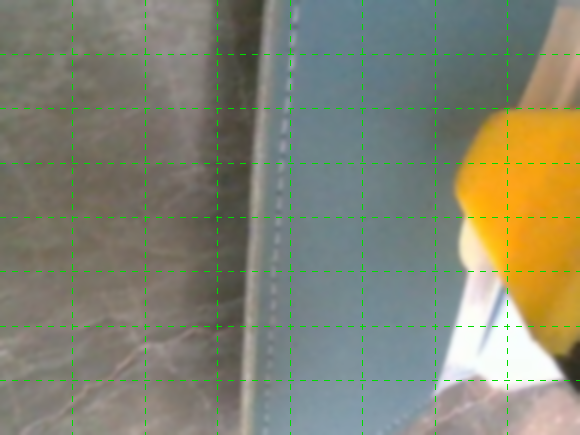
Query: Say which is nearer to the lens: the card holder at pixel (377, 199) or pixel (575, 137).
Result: pixel (575, 137)
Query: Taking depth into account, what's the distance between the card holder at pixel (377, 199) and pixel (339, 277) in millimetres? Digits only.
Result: 16
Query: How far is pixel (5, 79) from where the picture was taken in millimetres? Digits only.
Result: 81
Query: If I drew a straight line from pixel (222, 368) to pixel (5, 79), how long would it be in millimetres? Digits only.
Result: 67
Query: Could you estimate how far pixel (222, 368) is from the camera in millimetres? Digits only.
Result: 123
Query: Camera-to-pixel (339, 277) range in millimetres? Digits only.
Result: 111
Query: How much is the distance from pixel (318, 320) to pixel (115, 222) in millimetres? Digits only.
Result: 41
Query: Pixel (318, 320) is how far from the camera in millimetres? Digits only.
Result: 114
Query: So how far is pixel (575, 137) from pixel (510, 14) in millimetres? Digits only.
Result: 33
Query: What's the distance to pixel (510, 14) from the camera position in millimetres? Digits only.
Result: 103
